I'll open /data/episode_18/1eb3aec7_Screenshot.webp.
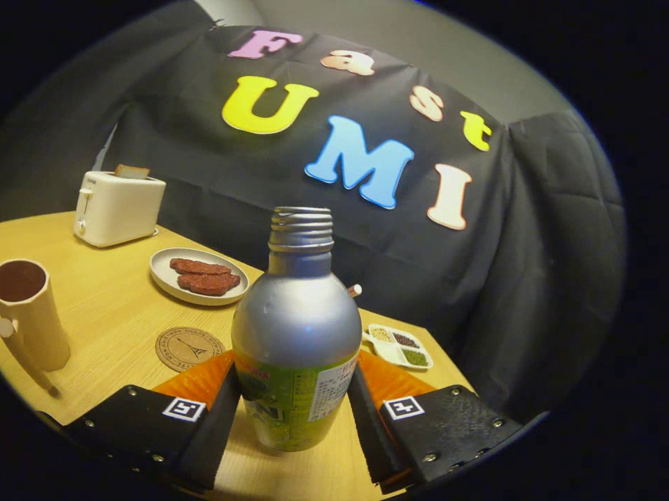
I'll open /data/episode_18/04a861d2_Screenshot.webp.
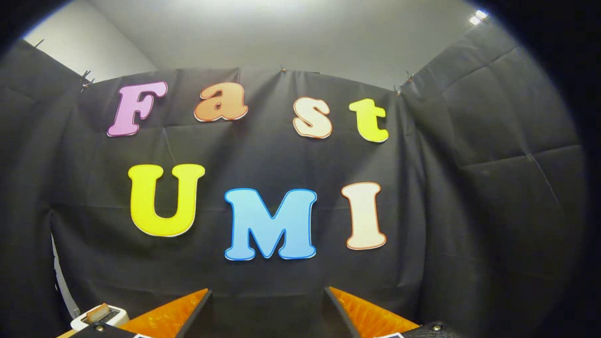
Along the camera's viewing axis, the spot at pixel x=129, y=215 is 57 cm out.
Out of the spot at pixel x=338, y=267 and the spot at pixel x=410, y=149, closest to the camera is the spot at pixel x=338, y=267.
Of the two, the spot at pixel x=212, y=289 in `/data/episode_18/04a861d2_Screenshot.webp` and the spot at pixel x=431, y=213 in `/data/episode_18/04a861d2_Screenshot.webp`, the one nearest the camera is the spot at pixel x=212, y=289 in `/data/episode_18/04a861d2_Screenshot.webp`.
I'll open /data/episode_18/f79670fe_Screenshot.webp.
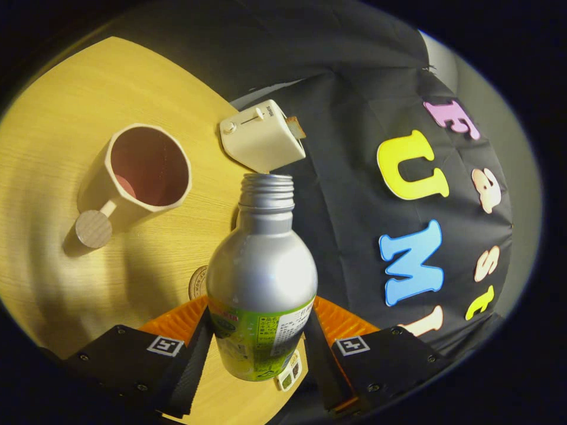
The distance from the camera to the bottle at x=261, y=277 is 8 cm.
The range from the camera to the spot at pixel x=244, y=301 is 8 cm.
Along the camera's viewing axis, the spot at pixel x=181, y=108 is 29 cm out.
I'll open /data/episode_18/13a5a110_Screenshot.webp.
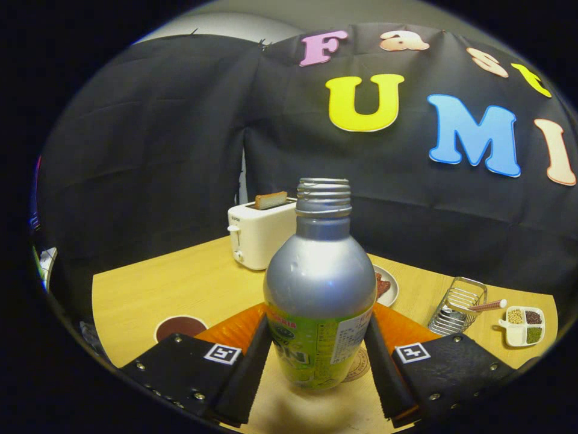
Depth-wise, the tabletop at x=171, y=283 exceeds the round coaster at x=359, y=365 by 21 cm.
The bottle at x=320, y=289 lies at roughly 8 cm from the camera.
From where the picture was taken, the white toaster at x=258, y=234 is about 41 cm away.
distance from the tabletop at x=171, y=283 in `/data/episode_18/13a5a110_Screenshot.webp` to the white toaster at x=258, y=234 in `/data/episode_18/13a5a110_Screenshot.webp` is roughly 25 cm
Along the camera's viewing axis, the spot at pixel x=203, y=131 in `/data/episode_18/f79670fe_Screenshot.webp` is 34 cm out.
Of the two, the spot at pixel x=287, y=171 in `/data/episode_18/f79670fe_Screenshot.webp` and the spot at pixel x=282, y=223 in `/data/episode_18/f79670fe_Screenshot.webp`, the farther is the spot at pixel x=287, y=171 in `/data/episode_18/f79670fe_Screenshot.webp`.
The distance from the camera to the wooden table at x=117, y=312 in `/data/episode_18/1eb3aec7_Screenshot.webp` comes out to 16 cm.
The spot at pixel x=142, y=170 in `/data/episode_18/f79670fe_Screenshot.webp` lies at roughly 13 cm from the camera.
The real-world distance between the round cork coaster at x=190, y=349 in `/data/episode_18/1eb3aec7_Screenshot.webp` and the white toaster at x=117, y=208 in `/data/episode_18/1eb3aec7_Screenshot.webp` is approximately 32 cm.
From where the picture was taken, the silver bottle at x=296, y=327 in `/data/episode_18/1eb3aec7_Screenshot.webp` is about 8 cm away.
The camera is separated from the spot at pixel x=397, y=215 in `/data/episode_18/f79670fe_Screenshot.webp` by 60 cm.
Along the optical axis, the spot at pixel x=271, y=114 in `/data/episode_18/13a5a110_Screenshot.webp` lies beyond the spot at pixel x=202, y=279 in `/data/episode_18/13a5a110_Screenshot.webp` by 39 cm.
